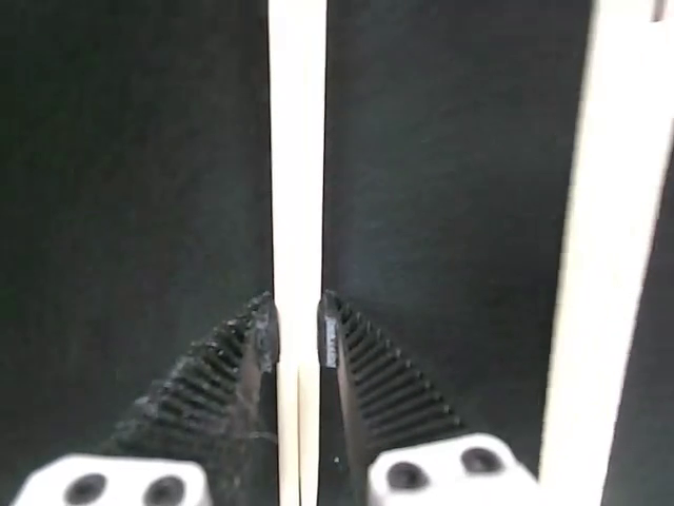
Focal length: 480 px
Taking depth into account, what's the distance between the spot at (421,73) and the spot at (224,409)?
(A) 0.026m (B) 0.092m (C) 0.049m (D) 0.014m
(B)

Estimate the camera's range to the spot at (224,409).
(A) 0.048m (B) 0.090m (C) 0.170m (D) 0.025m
(B)

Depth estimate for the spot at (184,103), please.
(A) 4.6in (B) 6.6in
(A)

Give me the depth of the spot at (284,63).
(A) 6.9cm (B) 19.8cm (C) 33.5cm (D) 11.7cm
(D)

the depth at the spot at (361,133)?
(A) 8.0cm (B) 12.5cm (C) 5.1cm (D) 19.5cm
(B)

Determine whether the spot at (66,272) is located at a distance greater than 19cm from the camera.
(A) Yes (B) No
(B)

